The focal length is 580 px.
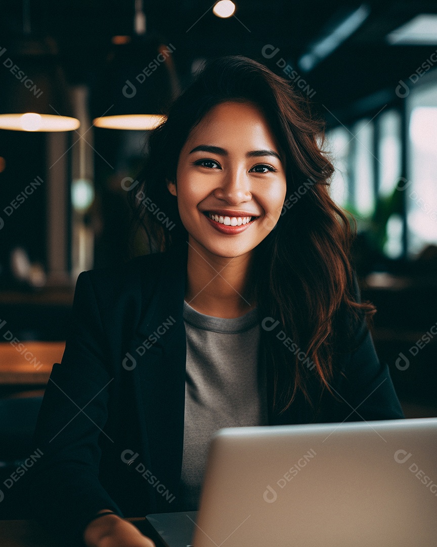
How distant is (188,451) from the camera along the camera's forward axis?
1.37m

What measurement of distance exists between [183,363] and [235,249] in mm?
308

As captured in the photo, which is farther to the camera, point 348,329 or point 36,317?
point 36,317

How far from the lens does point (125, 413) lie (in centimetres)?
138

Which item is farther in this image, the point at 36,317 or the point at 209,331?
the point at 36,317

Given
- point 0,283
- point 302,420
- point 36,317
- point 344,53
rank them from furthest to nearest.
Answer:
point 344,53
point 0,283
point 36,317
point 302,420

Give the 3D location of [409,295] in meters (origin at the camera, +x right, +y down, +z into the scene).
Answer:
(1.60, 0.18, 4.83)

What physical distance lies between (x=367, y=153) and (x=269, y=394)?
24.7 feet

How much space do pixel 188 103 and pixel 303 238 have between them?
48cm

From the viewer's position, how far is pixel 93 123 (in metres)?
2.91

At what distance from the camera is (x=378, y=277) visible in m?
5.94

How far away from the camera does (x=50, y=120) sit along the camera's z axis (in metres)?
2.81

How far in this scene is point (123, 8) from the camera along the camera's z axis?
508cm

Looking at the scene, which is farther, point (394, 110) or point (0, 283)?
point (394, 110)

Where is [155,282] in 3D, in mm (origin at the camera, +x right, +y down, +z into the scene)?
(-163, 24, 1488)

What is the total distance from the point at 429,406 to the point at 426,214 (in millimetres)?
3625

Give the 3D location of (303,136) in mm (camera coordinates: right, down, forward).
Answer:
(223, -358, 1506)

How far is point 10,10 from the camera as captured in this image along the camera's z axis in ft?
17.4

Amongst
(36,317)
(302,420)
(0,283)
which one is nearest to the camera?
(302,420)

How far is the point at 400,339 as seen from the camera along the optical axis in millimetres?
4082

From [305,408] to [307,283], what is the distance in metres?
0.35

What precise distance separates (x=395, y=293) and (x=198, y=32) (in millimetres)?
3064

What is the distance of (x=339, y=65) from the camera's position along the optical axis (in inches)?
259
